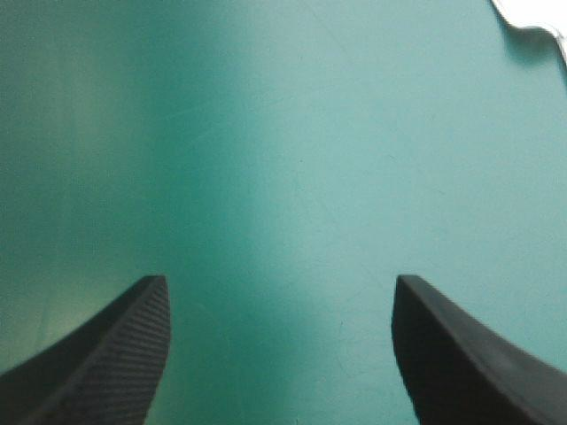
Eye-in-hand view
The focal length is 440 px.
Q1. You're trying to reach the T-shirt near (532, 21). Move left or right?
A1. right

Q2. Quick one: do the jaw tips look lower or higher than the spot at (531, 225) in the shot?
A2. lower

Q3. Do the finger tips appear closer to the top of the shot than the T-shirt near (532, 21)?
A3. no

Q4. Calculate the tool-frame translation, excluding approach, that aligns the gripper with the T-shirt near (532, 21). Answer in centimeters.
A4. 22.0 centimeters right, then 7.3 centimeters up

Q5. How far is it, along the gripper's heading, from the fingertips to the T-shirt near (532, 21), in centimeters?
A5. 30.8 centimeters

